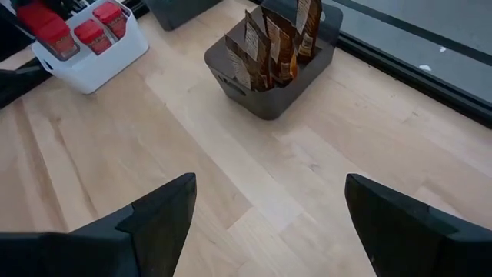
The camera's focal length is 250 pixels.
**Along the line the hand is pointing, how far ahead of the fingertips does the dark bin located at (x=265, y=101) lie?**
~248 millimetres

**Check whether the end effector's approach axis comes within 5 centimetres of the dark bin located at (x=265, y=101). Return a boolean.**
true

